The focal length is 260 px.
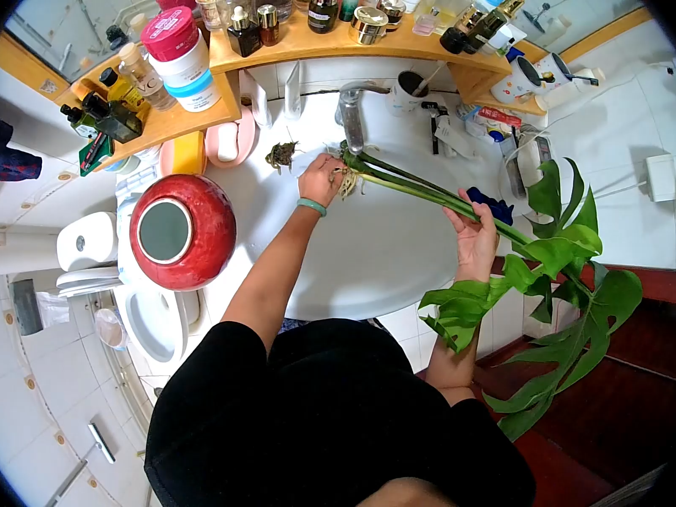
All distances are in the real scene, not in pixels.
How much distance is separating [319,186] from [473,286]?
1.097 feet

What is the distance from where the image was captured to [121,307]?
906mm

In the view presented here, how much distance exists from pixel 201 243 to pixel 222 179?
217mm

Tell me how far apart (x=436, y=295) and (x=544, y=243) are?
178 millimetres

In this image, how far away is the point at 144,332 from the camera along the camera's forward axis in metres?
0.977

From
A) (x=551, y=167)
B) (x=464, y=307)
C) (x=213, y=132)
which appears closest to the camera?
(x=464, y=307)

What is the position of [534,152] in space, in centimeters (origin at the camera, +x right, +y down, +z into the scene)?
(53.7, -27.2, 51.6)

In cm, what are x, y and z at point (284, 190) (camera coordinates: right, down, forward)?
(-12.7, -15.3, 60.7)

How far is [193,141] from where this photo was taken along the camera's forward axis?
458mm

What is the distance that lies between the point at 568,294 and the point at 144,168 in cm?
101.6

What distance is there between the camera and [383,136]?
0.604 m

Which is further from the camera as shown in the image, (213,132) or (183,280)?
(213,132)

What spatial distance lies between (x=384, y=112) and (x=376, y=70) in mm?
122

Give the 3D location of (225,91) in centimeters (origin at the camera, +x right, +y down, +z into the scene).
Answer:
(-14.7, -21.3, 26.9)

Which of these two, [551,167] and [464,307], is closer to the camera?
[464,307]

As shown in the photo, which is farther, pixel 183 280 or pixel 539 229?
pixel 539 229

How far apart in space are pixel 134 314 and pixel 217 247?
102.7cm

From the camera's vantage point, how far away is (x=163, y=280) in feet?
1.354

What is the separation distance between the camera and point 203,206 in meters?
0.357

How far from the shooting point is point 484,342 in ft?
5.349

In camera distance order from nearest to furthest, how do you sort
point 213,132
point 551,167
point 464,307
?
point 464,307, point 551,167, point 213,132

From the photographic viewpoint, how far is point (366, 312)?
564mm

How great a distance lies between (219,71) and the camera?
22.2cm
